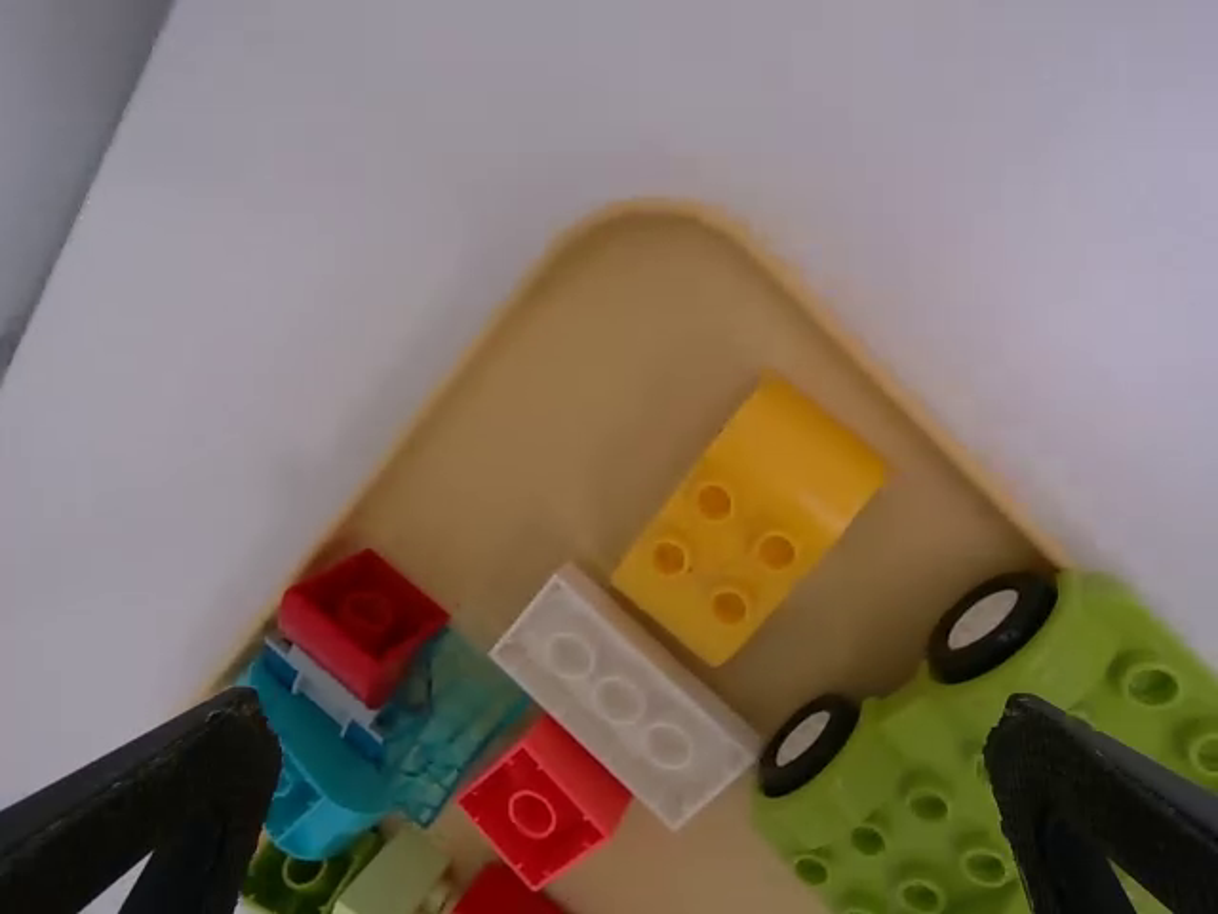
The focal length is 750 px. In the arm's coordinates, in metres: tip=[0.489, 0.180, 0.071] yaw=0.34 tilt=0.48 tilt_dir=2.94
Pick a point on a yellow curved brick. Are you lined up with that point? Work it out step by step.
Yellow curved brick: at (752, 518)
Where the gripper would land: (755, 570)
Offset right in the image ≈ 0.000 m
Offset up in the image ≈ 0.011 m
Image right, in the arm's axes = (cos(yaw), sin(yaw)) = (cos(0.34), sin(0.34)) = (0.943, 0.333)
Image up, in the arm's axes = (-sin(yaw), cos(yaw)) = (-0.333, 0.943)
Move = offset right × image right + offset up × image up = 0.000 × (0.943, 0.333) + 0.011 × (-0.333, 0.943) = (-0.004, 0.010) m
Goal = tip + move = (0.489, 0.180) + (-0.004, 0.010) = (0.485, 0.190) m
Length of the move = √((-0.004)² + 0.010²) = 0.011 m
Lined up (within 0.02 m)? 0.011 < 0.02, so yes
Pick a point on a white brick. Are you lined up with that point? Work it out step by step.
White brick: at (625, 694)
Where the gripper would land: (755, 570)
Offset right in the image ≈ -0.032 m
Offset up in the image ≈ -0.039 m
Image right, in the arm's axes = (cos(yaw), sin(yaw)) = (cos(0.34), sin(0.34)) = (0.943, 0.333)
Image up, in the arm's axes = (-sin(yaw), cos(yaw)) = (-0.333, 0.943)
Move = offset right × image right + offset up × image up = -0.032 × (0.943, 0.333) + (-0.039) × (-0.333, 0.943) = (-0.017, -0.047) m
Goal = tip + move = (0.489, 0.180) + (-0.017, -0.047) = (0.472, 0.133) m
Length of the move = √((-0.017)² + (-0.047)²) = 0.050 m
Lined up (within 0.02 m)? 0.050 ≥ 0.02, so no
